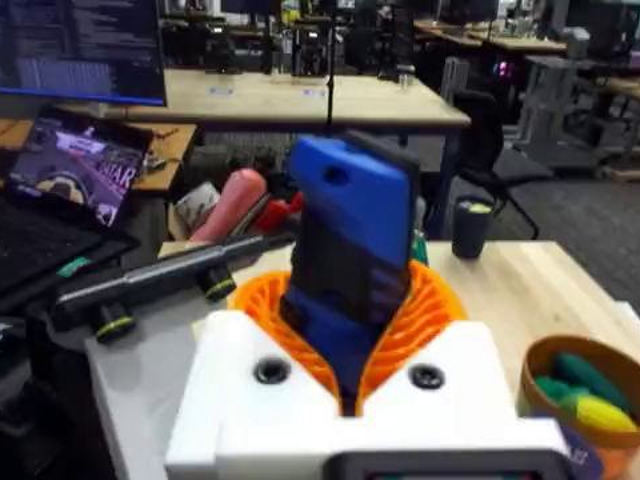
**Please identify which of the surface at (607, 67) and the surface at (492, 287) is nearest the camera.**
the surface at (492, 287)

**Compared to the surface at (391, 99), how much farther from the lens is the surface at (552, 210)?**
around 0.66 m

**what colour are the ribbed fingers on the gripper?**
the ribbed fingers are orange.

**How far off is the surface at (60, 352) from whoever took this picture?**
around 0.27 m

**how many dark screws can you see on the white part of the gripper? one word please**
two

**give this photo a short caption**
robot gripper at a cluttered workbench

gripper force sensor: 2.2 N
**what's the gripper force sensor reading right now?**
the gripper force sensor reads 2.2 N.

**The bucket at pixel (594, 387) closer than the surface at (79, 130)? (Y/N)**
Y

